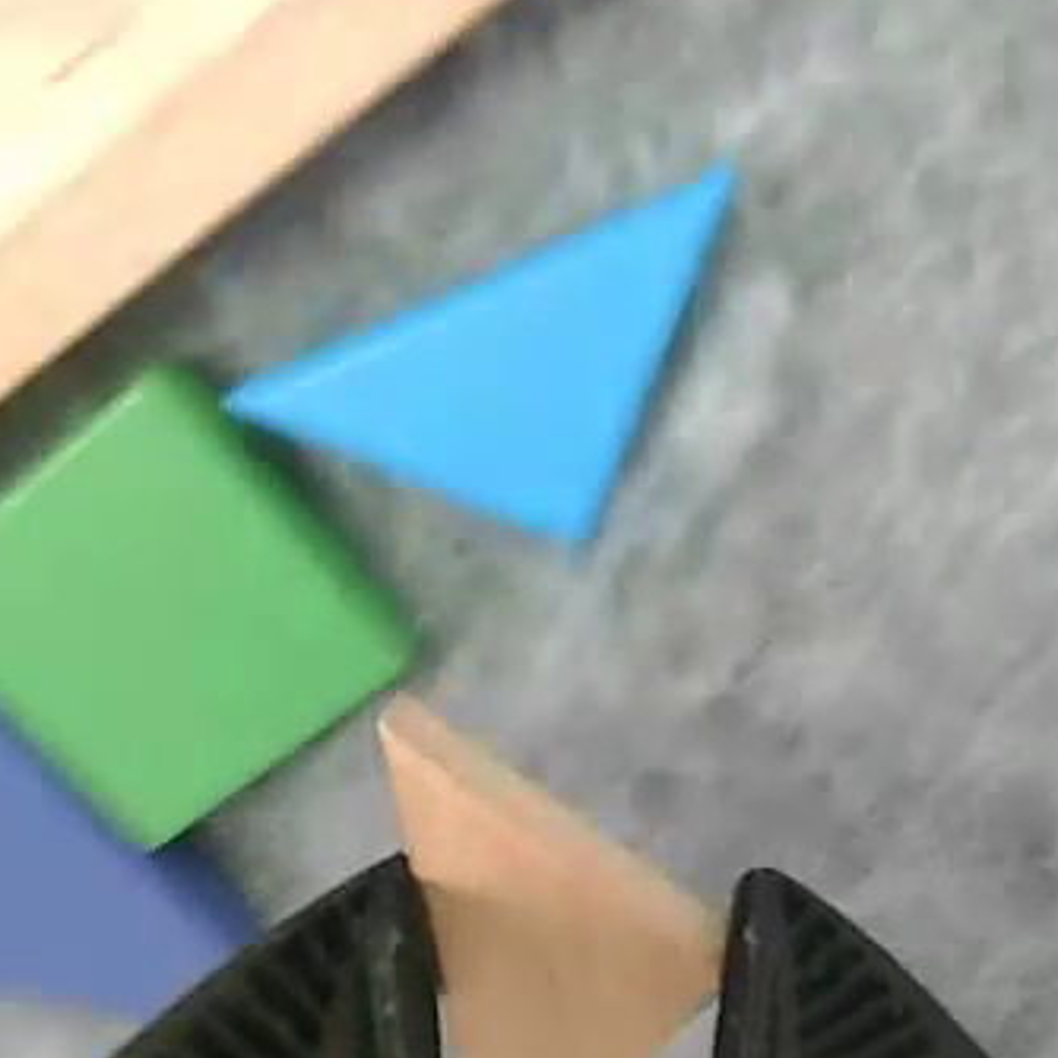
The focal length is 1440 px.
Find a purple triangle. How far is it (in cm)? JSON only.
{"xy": [14, 850], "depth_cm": 15.6}
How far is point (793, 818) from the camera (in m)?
0.16
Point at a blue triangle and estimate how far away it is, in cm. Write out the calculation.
Pixel: (502, 391)
Edges: (477, 280), (592, 531)
Apparent span = sqrt((592 - 477)^2 + (531 - 280)^2) = 276 px
True span: about 2.5 cm
Depth = focal length * true span / apparent span = 1440 * 2.5 / 276 = 13.0 cm
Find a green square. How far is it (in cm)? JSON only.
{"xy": [153, 603], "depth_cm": 14.2}
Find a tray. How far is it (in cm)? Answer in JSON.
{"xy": [90, 232], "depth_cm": 12.5}
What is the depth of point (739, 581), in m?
0.15
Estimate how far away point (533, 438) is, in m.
0.13
